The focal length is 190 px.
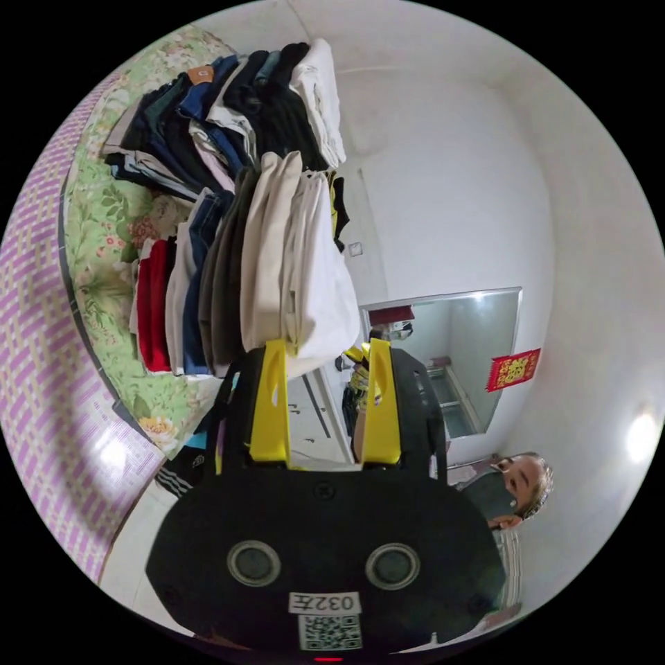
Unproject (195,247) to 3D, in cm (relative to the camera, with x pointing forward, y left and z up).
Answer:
(19.5, 17.7, 11.8)

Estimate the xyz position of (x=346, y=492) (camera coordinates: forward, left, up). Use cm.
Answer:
(4.6, -0.4, -4.4)

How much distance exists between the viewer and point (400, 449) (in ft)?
0.205

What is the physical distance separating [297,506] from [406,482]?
0.108 ft

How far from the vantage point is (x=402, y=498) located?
0.142ft

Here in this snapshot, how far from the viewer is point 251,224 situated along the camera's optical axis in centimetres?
17.0

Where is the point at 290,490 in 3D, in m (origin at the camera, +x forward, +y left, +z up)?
(0.046, 0.013, -0.044)

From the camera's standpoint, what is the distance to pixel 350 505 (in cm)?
4.3

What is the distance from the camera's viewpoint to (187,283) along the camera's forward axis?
0.208 meters

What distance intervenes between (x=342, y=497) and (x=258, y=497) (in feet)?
0.080

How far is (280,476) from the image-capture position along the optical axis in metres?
0.049

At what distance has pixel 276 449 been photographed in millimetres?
63

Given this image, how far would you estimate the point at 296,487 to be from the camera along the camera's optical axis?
4.7 cm

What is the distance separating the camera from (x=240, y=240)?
7.35 inches
